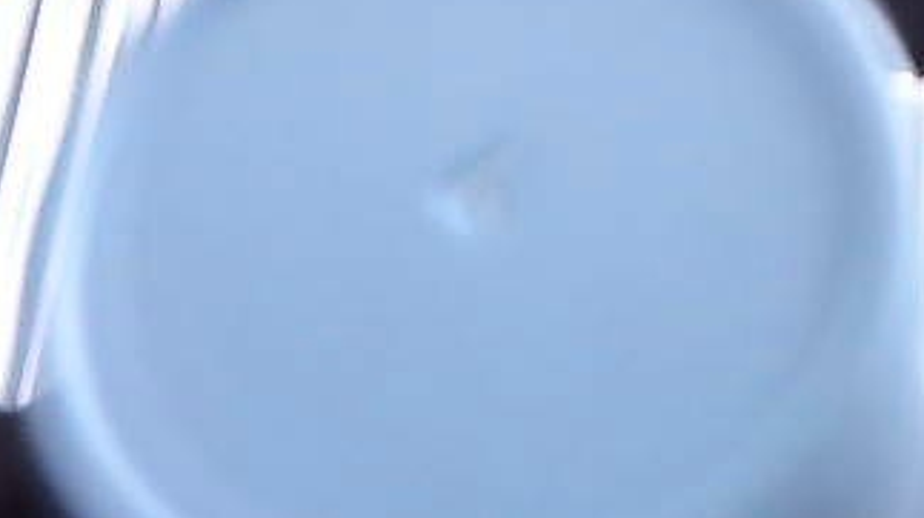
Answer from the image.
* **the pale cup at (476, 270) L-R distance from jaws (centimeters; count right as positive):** -1.1
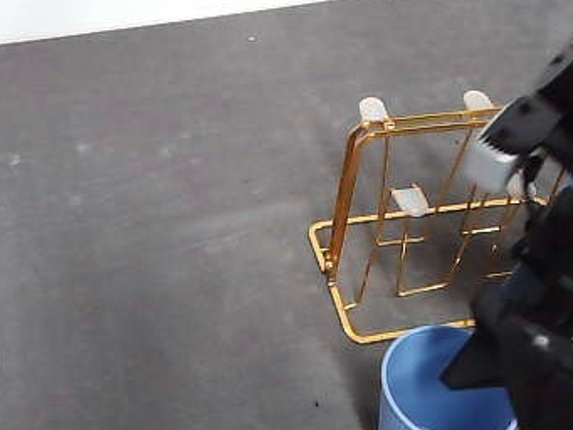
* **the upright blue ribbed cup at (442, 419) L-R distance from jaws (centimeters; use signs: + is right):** +13.4
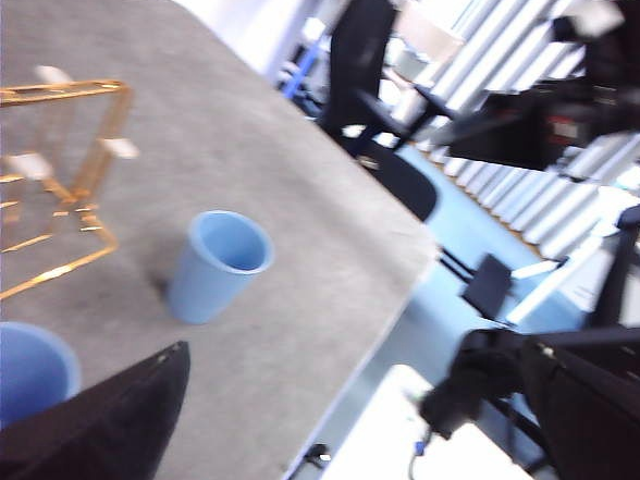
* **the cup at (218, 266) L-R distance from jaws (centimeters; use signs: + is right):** -13.2
